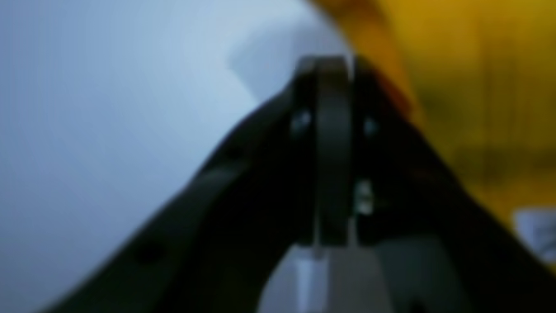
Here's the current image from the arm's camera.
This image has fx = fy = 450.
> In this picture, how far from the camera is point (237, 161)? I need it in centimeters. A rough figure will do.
8 centimeters
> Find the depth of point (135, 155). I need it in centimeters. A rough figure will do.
13 centimeters
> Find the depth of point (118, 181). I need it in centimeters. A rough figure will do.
14 centimeters
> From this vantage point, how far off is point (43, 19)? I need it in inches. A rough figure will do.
6 inches
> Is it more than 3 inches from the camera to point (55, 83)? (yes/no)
yes
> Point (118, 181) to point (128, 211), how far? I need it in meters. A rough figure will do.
0.01 meters
